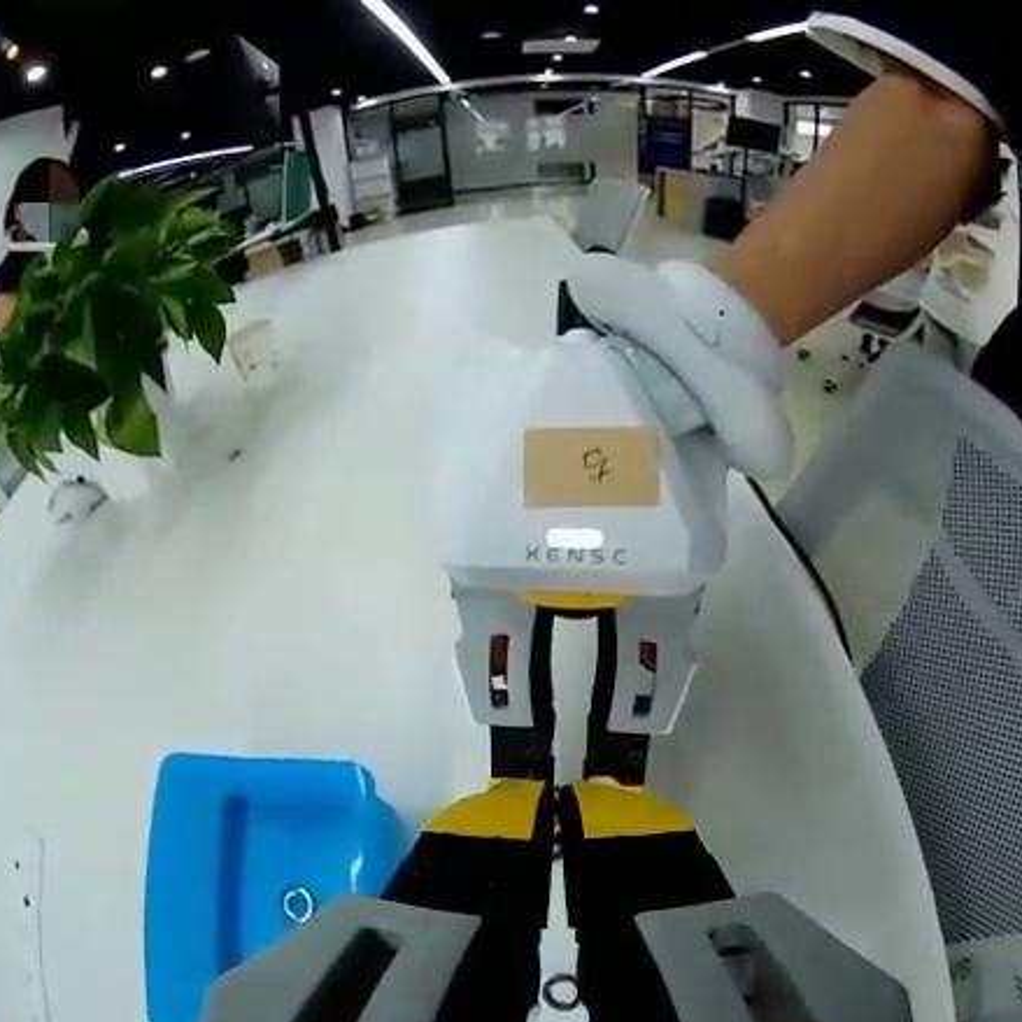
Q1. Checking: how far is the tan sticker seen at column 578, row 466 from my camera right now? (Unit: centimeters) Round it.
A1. It's about 9 cm away.

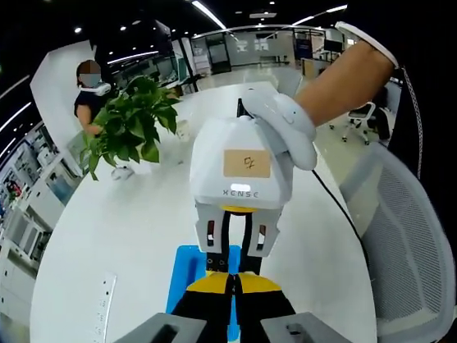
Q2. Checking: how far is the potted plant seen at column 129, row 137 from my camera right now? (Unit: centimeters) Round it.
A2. It's about 42 cm away.

